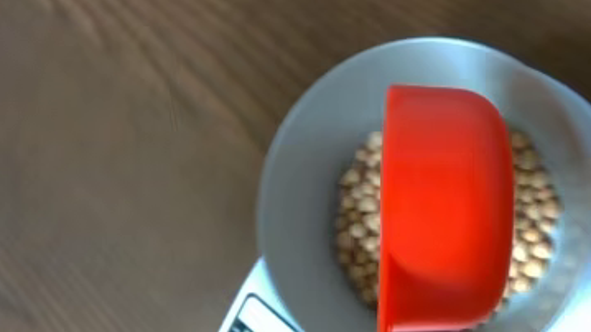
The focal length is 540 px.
measured depth of the red scoop at x=448, y=217 - 9.6 centimetres
distance camera to the spot at pixel x=583, y=18 - 23.6 centimetres
sensor-to-spot at pixel x=214, y=286 distance - 31.5 centimetres
closest to lens, the spot at pixel x=251, y=290 or the spot at pixel x=37, y=303 - the spot at pixel x=251, y=290
point-to-point distance the spot at pixel x=165, y=250–the red scoop at x=448, y=217 - 26.7 centimetres
the spot at pixel x=165, y=250 depth value - 33.7 centimetres
lens-to-spot at pixel x=76, y=161 distance - 38.6 centimetres
the spot at pixel x=181, y=193 camera range - 33.7 centimetres
